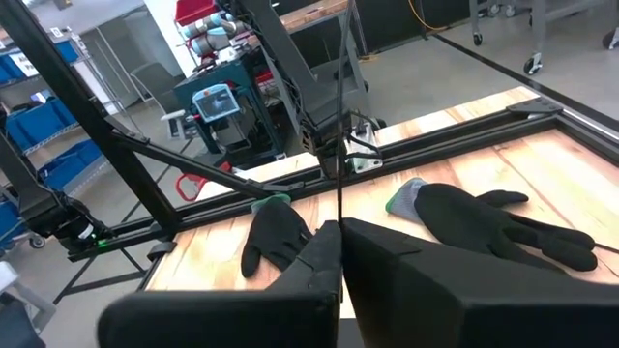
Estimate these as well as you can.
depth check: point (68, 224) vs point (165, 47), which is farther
Point (165, 47).
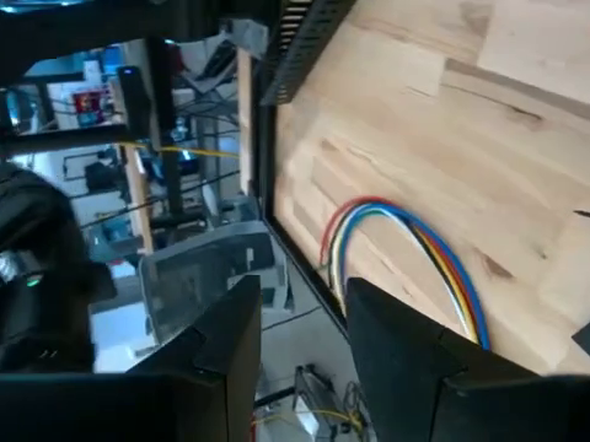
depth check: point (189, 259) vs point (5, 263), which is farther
Point (189, 259).
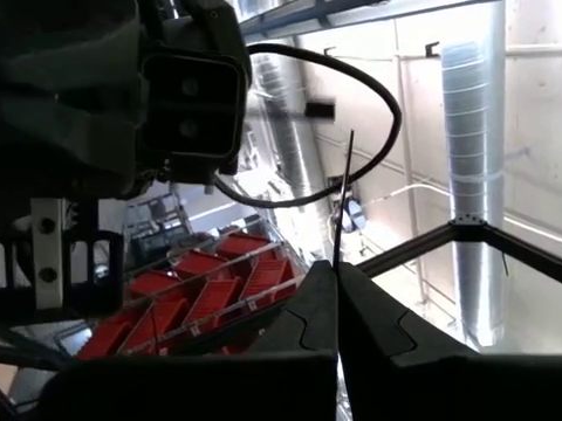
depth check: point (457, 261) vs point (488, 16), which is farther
Point (457, 261).
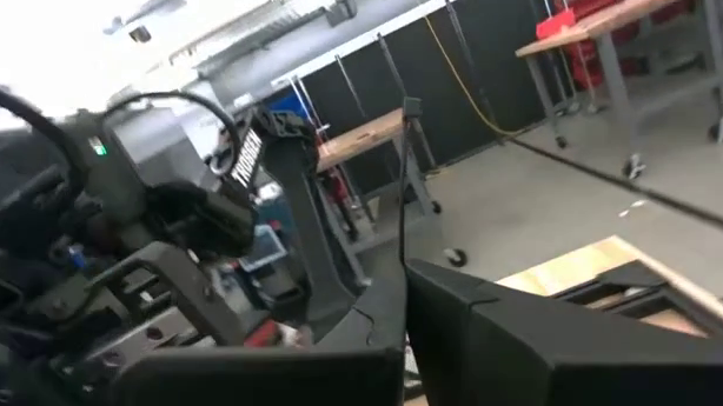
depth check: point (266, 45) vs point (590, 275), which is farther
Point (266, 45).
